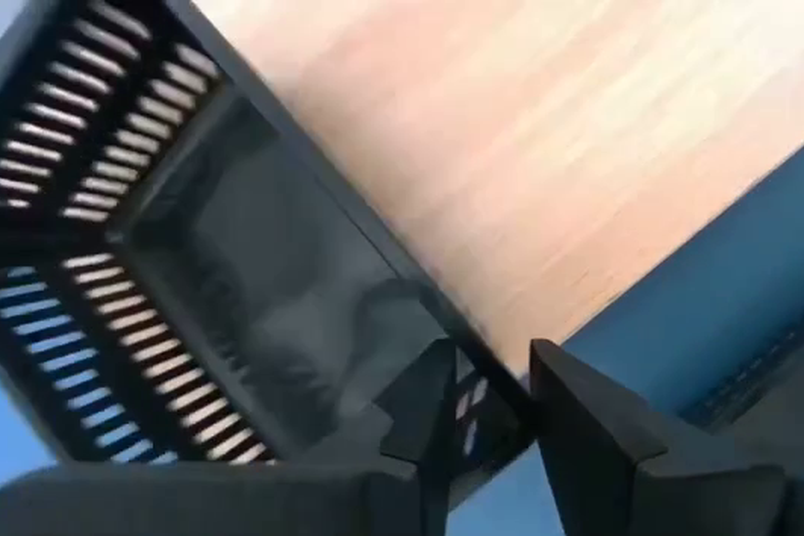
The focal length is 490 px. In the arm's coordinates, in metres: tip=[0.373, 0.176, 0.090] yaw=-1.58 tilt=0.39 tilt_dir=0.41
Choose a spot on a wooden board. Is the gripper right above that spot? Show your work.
Wooden board: pixel (550, 129)
Where the gripper would land: (493, 362)
Gap right in the picture ≈ 0.015 m
Gap up in the picture ≈ 0.068 m
Picture right, in the arm's axes = (cos(yaw), sin(yaw)) = (cos(-1.58), sin(-1.58)) = (-0.009, -1.000)
Picture up, in the arm's axes = (-sin(yaw), cos(yaw)) = (1.000, -0.009)
Move = gap right * picture right + gap up * picture up = 0.015 * (-0.009, -1.000) + 0.068 * (1.000, -0.009) = (0.068, -0.016) m
Target = tip + move = (0.373, 0.176) + (0.068, -0.016) = (0.441, 0.160) m
Length of the move = sqrt(0.068^2 + (-0.016)^2) = 0.070 m
Lined up (within 0.02 m)? 0.070 >= 0.02, so no
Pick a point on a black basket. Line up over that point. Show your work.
Black basket: pixel (203, 305)
Where the gripper would land: (493, 362)
Gap right in the picture ≈ -0.116 m
Gap up in the picture ≈ 0.010 m
Picture right, in the arm's axes = (cos(yaw), sin(yaw)) = (cos(-1.58), sin(-1.58)) = (-0.009, -1.000)
Picture up, in the arm's axes = (-sin(yaw), cos(yaw)) = (1.000, -0.009)
Move = gap right * picture right + gap up * picture up = -0.116 * (-0.009, -1.000) + 0.010 * (1.000, -0.009) = (0.011, 0.116) m
Target = tip + move = (0.373, 0.176) + (0.011, 0.116) = (0.384, 0.292) m
Length of the move = sqrt(0.011^2 + 0.116^2) = 0.117 m
Lined up already (within 0.02 m)? 0.117 >= 0.02, so no
